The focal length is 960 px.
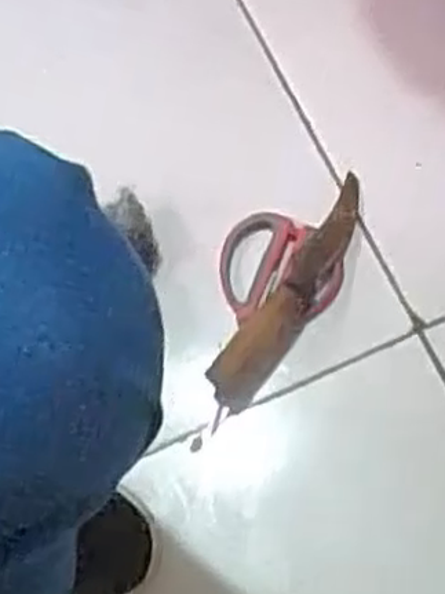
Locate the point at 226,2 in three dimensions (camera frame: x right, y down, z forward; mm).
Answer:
(4, -242, 784)

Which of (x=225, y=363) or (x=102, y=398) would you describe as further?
(x=225, y=363)

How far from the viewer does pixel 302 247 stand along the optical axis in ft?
2.229

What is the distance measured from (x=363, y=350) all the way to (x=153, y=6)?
0.357 meters

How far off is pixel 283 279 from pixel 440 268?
0.117 metres

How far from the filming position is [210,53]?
81.0cm

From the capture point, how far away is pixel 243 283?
676mm

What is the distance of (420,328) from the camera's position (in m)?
0.658

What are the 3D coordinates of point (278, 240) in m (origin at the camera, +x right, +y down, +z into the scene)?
(0.041, -0.040, 0.682)

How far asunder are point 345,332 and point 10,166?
429mm

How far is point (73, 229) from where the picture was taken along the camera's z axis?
0.278 metres

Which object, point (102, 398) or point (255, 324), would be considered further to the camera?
point (255, 324)

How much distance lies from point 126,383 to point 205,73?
23.06 inches

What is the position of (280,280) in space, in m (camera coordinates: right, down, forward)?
(0.041, -0.012, 0.667)

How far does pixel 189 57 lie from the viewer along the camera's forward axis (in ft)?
2.701

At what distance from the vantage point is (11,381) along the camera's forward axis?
27.7 centimetres

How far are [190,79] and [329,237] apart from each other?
0.242m

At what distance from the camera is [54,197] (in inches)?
10.92

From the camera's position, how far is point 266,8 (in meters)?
0.955

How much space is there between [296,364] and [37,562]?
15.57 inches
